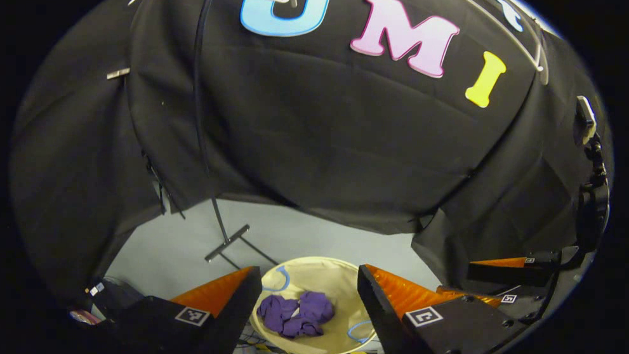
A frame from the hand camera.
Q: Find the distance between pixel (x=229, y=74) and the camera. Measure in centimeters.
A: Roughly 58 centimeters.
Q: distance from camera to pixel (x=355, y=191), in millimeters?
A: It's about 886 millimeters away.
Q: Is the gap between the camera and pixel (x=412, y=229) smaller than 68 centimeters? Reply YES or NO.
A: NO.
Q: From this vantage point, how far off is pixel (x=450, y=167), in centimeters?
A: The camera is 75 centimeters from pixel (x=450, y=167).
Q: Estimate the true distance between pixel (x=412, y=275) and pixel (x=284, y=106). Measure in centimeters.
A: Close to 105 centimeters.
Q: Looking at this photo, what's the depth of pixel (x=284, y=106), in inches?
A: Roughly 26 inches.
